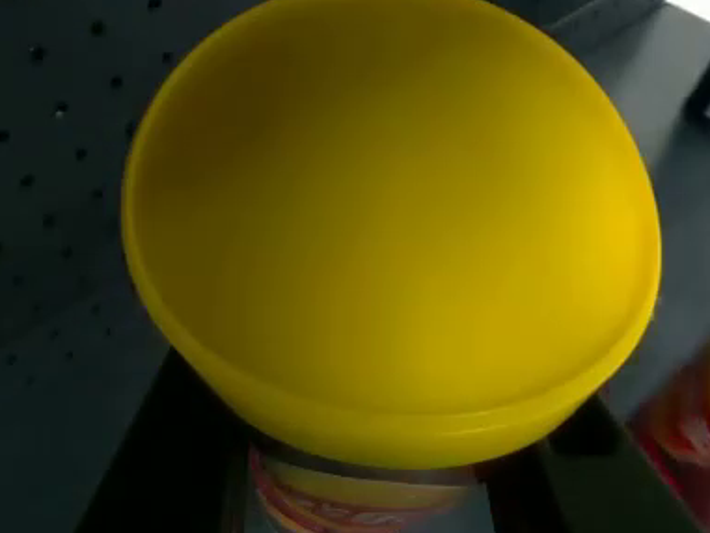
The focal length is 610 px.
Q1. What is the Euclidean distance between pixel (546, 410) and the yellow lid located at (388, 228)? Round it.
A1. approx. 3 cm

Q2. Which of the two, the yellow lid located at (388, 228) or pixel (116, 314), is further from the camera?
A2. pixel (116, 314)

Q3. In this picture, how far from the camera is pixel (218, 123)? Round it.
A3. approx. 8 cm

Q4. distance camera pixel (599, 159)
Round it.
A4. approx. 8 cm

